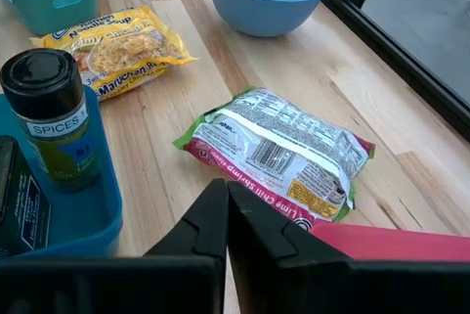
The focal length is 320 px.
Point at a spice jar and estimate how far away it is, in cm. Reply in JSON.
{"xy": [39, 74], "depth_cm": 18.5}
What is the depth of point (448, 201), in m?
0.286
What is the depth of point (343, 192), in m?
0.241
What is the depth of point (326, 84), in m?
0.376
